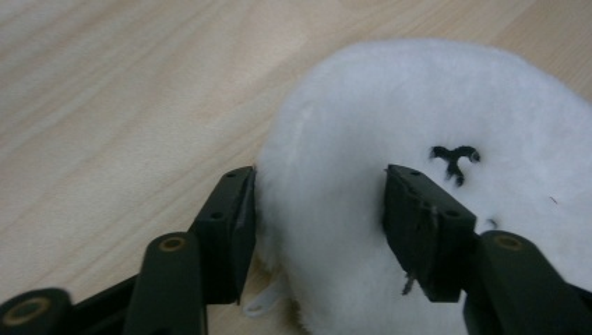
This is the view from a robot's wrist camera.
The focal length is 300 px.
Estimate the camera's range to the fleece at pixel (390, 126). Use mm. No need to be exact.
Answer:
about 93mm
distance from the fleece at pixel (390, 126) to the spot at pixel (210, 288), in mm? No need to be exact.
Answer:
about 67mm
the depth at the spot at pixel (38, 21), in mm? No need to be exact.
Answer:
about 105mm
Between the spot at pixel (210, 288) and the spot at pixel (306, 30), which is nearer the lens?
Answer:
the spot at pixel (210, 288)
